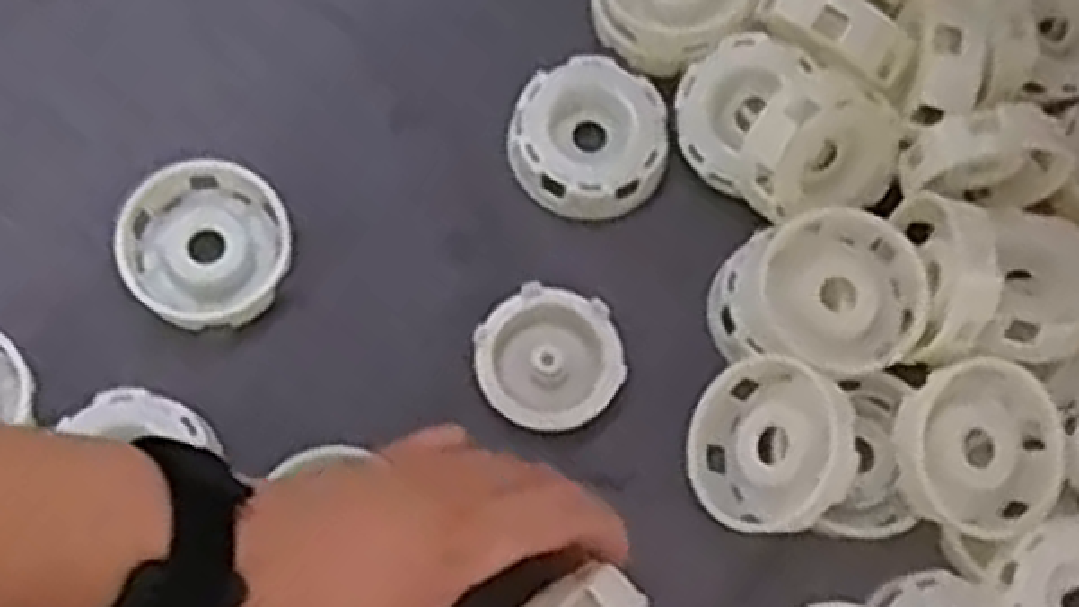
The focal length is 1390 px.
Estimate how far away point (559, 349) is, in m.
0.549
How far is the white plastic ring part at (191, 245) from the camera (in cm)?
57.6
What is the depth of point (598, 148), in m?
0.578
